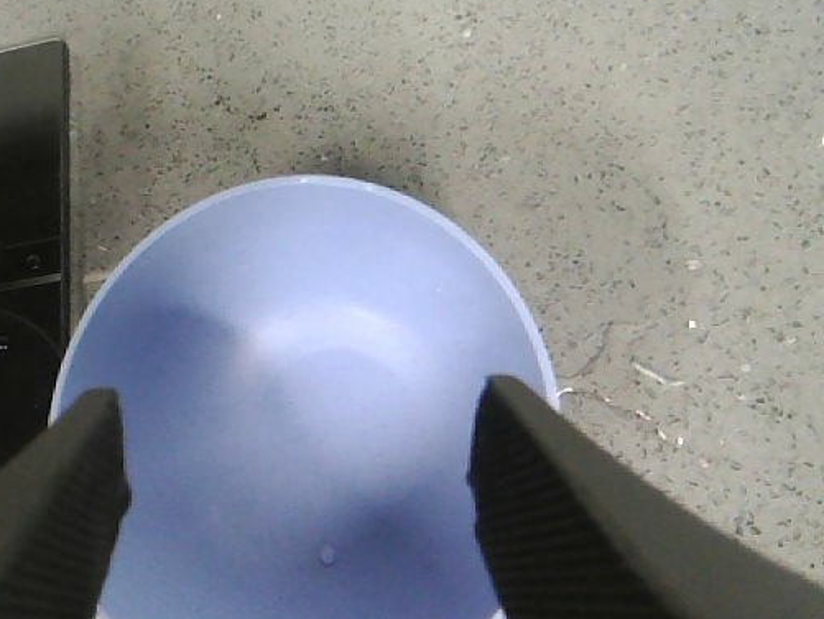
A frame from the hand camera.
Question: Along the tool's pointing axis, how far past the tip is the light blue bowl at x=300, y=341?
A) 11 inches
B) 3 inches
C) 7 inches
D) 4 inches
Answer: C

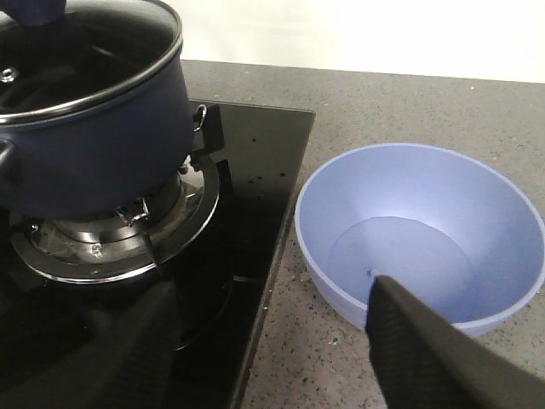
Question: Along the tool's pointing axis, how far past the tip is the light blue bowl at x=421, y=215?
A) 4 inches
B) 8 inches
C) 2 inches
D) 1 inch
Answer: B

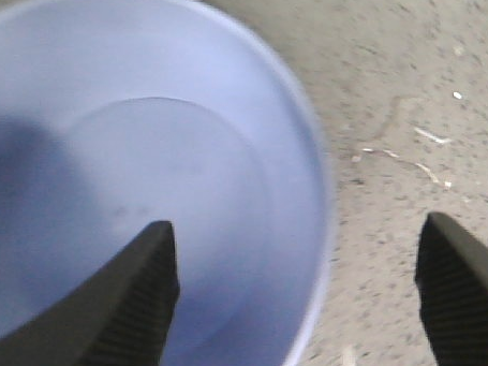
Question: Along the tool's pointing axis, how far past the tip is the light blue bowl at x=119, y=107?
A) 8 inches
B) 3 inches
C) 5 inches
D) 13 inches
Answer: C

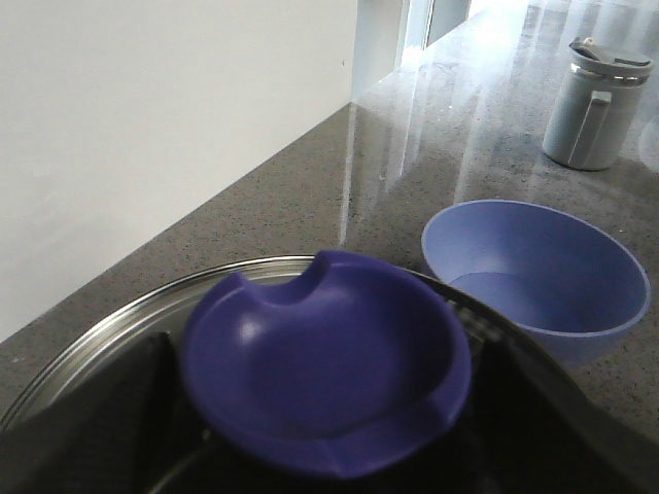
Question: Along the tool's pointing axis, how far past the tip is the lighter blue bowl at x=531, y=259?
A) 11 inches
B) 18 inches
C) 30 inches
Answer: A

